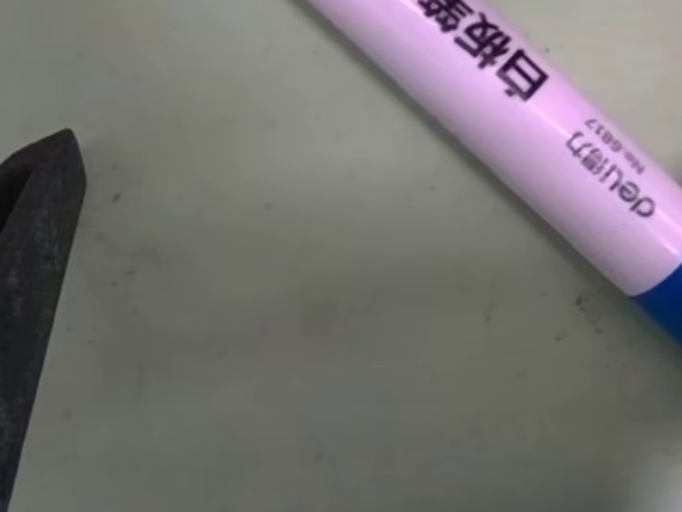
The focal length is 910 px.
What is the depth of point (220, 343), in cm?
13.1
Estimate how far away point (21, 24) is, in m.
0.132
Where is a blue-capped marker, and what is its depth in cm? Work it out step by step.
Location: (402, 23)
Opposite edges: (441, 124), (523, 36)
Size in pixels = √((523 - 441)² + (124 - 36)²) = 120 px
Physical size ≈ 1.6 cm
Distance = focal length × physical size / size in pixels = 910 × 1.6 / 120 = 12.1 cm
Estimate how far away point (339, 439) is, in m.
0.131
